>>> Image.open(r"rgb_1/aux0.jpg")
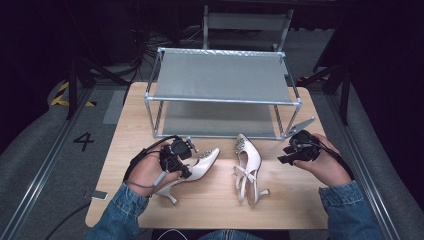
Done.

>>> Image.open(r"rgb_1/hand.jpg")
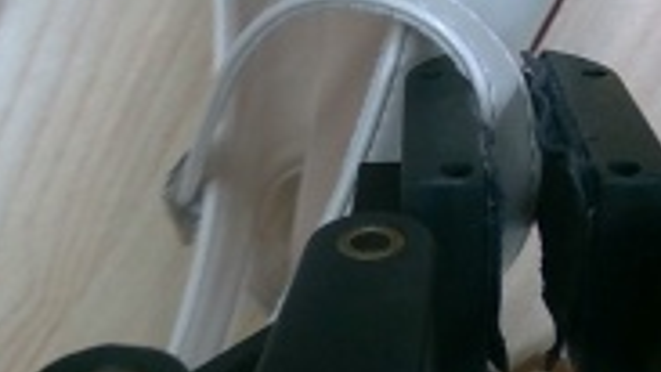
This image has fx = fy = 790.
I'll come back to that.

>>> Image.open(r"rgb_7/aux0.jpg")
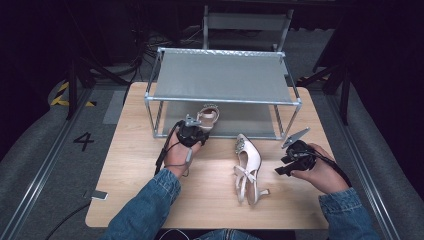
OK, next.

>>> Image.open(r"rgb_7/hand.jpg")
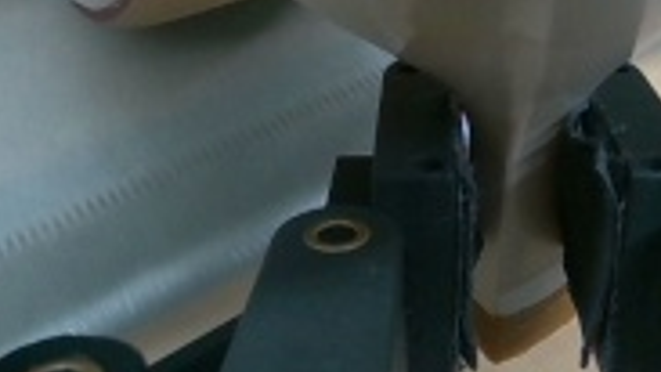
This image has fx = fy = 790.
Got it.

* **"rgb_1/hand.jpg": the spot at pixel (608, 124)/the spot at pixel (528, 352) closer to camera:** spot at pixel (608, 124)
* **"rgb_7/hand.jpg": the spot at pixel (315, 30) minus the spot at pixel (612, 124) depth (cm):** 10.3
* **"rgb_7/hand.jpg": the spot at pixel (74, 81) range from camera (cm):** 18.2
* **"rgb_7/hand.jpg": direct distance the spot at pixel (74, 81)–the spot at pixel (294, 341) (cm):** 13.2
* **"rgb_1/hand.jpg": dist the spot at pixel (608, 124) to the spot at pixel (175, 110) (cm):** 11.1
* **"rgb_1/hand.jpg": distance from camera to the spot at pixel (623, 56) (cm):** 17.8
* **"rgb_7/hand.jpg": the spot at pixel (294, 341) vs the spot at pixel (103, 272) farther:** spot at pixel (103, 272)
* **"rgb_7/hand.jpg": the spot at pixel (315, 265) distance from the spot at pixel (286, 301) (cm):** 0.6
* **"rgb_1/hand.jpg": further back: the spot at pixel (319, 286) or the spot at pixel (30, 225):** spot at pixel (30, 225)
